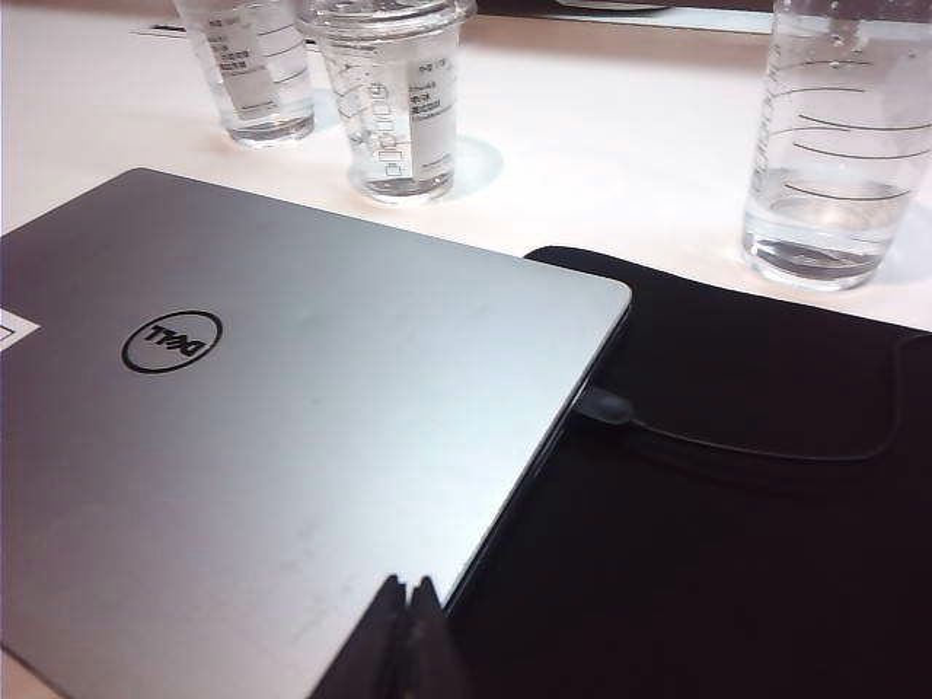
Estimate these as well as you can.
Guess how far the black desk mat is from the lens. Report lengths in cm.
~20.7 centimeters.
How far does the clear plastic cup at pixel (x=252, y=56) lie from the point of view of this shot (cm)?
~43.7 centimeters.
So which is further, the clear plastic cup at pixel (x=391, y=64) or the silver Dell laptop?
The clear plastic cup.
